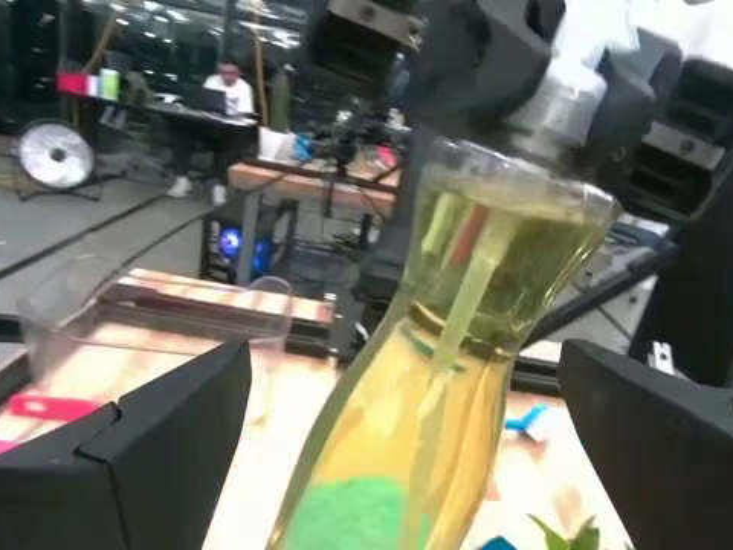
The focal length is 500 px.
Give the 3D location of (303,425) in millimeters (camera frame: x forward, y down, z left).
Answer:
(522, 160, 67)

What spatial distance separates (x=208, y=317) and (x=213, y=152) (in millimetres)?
3514

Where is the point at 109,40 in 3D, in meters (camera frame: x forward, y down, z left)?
(3.874, -1.850, 2.032)

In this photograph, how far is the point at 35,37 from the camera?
13.205ft

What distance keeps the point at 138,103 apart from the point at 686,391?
165.54 inches

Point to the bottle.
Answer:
[460, 352]

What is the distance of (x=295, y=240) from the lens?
2.732 meters

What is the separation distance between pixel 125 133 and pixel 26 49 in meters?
1.145

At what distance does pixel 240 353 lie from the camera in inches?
3.93

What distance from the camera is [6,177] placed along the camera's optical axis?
359.6 cm

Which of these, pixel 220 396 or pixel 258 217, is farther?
pixel 258 217

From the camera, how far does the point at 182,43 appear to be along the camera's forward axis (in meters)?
3.801

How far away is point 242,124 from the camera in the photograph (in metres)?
3.691

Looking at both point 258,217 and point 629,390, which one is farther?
point 258,217

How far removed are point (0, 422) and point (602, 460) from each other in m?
0.521

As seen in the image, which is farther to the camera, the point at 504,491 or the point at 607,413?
the point at 504,491

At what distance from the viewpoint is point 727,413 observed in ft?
0.232

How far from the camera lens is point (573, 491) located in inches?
19.77
